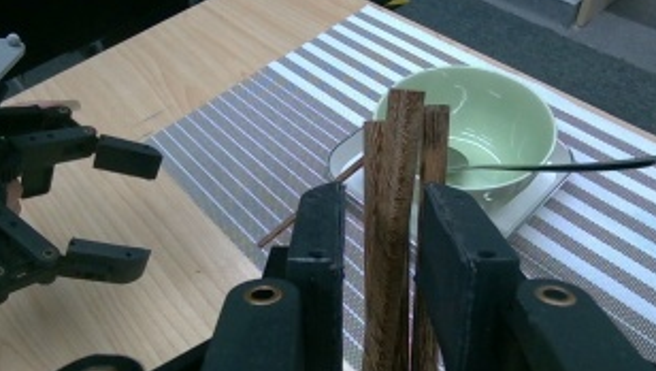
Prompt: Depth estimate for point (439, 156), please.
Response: 10.6 centimetres or so.

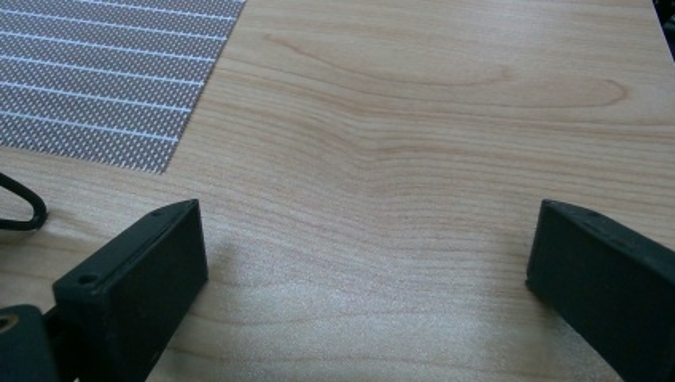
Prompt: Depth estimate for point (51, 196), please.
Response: 10.8 centimetres or so.

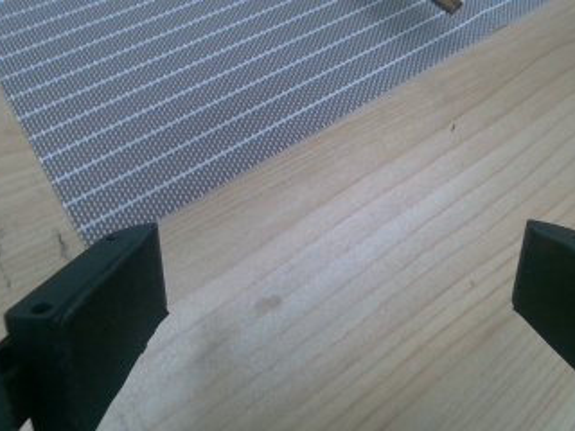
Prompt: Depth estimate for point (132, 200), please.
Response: 15.7 centimetres or so.

